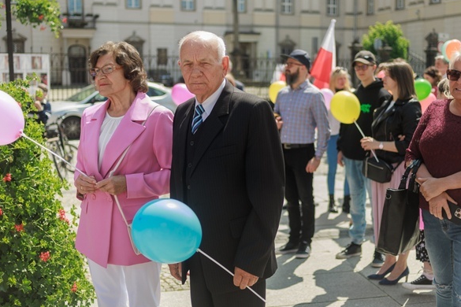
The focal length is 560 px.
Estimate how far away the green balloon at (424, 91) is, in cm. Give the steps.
Edges: (421, 78), (421, 100)
Real span ≈ 27.2 cm
Span in pixels = 100 - 78 = 22 px
Distance = focal length × real span / span in pixels = 560 × 27.2 / 22 = 692.4 cm
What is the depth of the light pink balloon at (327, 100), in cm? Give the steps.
Edges: (322, 88), (329, 109)
Real span ≈ 31.6 cm
Span in pixels = √((329 - 322)² + (109 - 88)²) = 22 px
Distance = focal length × real span / span in pixels = 560 × 31.6 / 22 = 804.4 cm
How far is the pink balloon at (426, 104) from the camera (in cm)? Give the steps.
Edges: (435, 96), (421, 112)
Real span ≈ 26.2 cm
Span in pixels = √((435 - 421)² + (112 - 96)²) = 21 px
Distance = focal length × real span / span in pixels = 560 × 26.2 / 21 = 698.7 cm
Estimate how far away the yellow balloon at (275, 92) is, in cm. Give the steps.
Edges: (284, 81), (271, 101)
Real span ≈ 36.2 cm
Span in pixels = √((284 - 271)² + (101 - 81)²) = 24 px
Distance = focal length × real span / span in pixels = 560 × 36.2 / 24 = 844.7 cm
